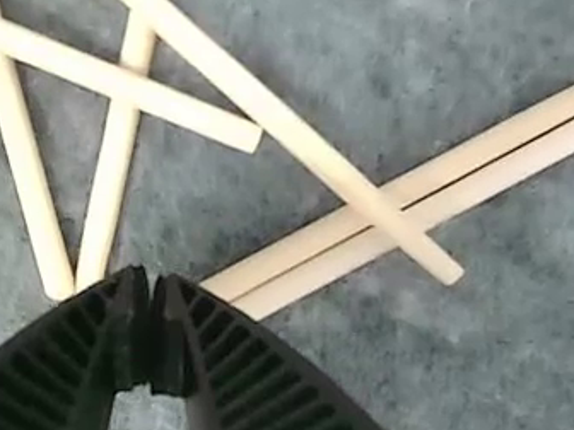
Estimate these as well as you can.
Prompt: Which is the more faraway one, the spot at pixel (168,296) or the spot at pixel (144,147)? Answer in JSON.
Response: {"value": "spot at pixel (144,147)"}

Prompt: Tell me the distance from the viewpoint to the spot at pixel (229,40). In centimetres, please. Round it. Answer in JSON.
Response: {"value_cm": 15}

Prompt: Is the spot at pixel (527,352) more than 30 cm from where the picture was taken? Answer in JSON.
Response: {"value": false}

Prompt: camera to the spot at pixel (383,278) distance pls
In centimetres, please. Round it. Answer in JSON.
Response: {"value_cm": 16}

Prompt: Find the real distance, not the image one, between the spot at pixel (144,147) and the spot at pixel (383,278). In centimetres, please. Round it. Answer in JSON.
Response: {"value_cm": 5}

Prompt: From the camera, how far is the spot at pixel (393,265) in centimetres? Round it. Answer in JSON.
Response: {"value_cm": 16}

